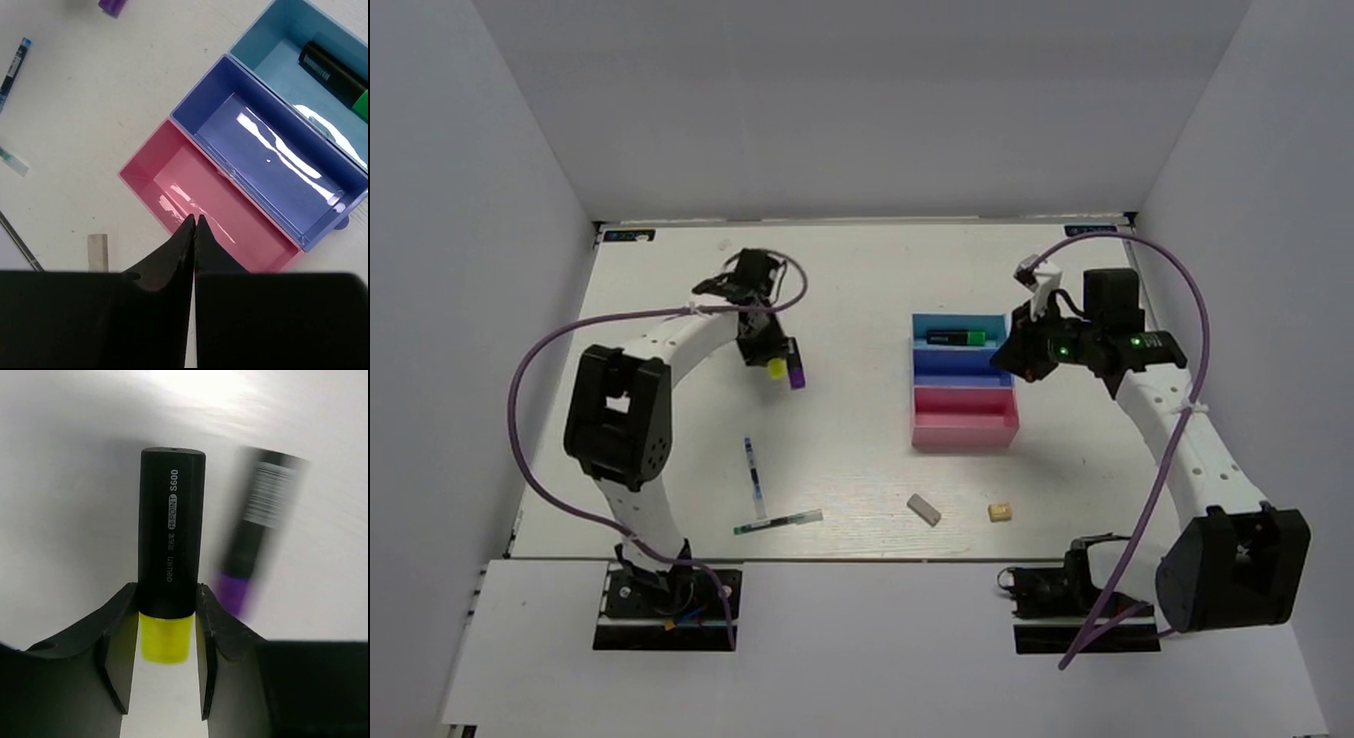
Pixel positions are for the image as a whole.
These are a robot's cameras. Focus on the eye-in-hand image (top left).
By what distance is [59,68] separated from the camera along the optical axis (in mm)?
419

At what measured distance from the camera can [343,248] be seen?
0.278 meters

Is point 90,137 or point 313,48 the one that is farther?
point 90,137

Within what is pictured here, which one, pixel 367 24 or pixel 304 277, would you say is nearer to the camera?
pixel 304 277

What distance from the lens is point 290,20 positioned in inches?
11.08

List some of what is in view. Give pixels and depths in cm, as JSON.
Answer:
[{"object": "pink tray", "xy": [228, 209], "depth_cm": 31.8}]

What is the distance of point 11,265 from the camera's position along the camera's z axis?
1.376 feet

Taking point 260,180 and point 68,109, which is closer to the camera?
point 260,180

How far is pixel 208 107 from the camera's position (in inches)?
12.35

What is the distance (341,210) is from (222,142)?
145 millimetres

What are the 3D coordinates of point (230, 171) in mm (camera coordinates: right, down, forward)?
(50, -13, 317)

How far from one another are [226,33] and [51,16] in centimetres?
25.6

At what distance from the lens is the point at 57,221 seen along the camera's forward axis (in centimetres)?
40.2

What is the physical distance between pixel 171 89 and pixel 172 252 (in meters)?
0.292

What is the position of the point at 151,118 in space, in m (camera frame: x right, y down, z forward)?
(-0.038, -0.078, 0.363)

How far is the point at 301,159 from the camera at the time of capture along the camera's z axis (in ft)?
0.967

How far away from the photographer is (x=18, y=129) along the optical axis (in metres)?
0.437

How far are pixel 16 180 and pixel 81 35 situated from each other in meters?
0.215
